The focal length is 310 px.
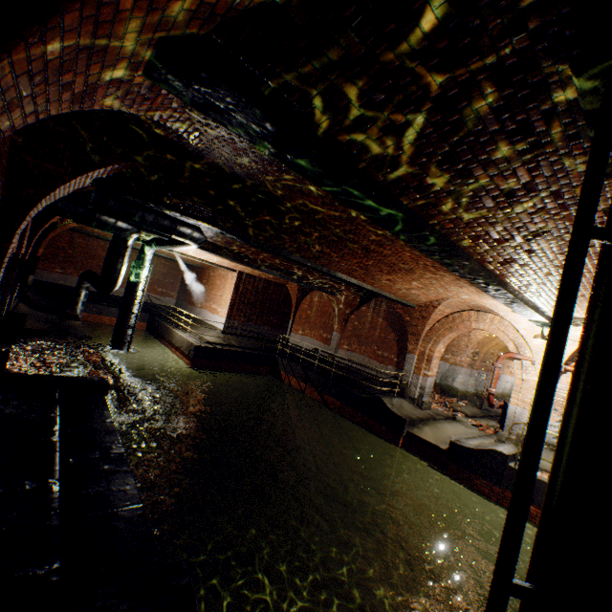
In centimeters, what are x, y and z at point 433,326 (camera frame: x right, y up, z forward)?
(576, -93, 1380)

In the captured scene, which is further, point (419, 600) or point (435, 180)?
point (419, 600)

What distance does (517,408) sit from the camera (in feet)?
35.7

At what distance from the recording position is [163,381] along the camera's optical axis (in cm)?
1783

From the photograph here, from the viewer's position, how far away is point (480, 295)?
928cm

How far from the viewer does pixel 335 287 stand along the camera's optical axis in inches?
637

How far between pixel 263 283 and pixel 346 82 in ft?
58.6

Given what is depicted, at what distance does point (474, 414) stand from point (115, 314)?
23561mm

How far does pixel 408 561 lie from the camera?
10328mm

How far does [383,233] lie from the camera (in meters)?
5.69

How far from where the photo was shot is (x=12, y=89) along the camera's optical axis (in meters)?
1.69

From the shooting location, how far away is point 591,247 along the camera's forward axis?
14.3 feet

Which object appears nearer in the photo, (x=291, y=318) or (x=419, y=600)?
(x=419, y=600)

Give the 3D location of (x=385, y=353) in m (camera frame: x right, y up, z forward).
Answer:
(4.05, -2.40, 15.52)

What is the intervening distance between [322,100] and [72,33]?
1.64 meters

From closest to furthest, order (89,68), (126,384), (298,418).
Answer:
(89,68) → (298,418) → (126,384)

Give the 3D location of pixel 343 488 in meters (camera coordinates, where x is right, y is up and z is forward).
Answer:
(1.61, -7.78, 13.07)

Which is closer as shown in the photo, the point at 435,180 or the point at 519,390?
the point at 435,180

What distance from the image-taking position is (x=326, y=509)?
12.6 metres

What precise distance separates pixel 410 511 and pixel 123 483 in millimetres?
10541

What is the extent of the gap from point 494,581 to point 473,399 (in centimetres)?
1871

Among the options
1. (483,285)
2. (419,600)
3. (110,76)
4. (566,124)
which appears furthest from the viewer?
(419,600)

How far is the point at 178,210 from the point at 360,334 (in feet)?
40.3
